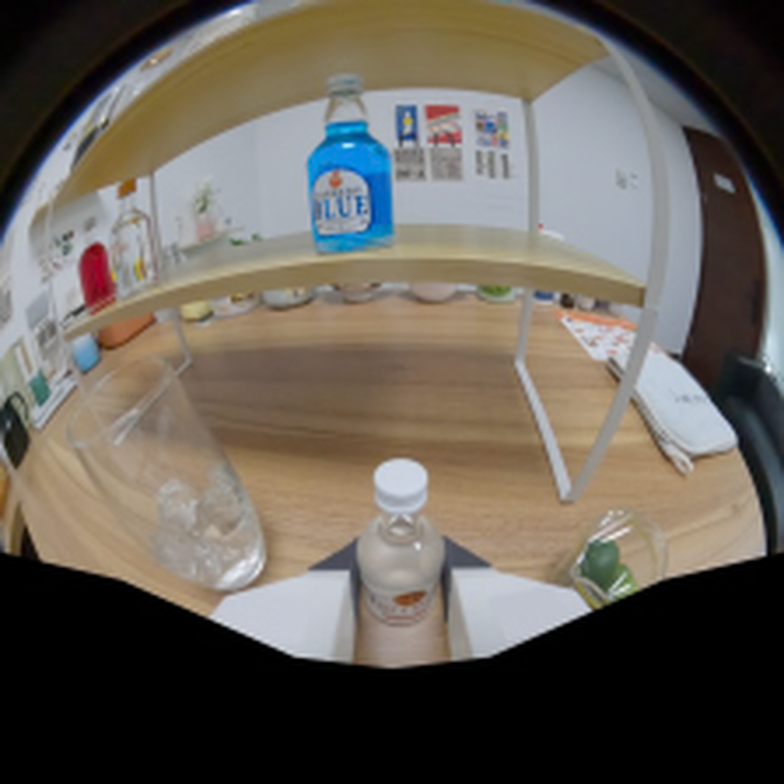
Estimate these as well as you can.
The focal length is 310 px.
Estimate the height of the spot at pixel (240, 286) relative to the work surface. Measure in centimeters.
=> 15.3 cm
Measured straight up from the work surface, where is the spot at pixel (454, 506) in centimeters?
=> 0.0 cm
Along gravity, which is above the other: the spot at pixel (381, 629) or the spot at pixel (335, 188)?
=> The spot at pixel (335, 188)
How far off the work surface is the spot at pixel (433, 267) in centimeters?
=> 15.5 cm
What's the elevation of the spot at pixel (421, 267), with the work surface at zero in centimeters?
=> 15.5 cm
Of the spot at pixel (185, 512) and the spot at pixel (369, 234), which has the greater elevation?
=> The spot at pixel (369, 234)
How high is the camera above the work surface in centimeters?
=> 18.0 cm
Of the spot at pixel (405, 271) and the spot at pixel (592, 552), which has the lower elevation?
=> The spot at pixel (592, 552)
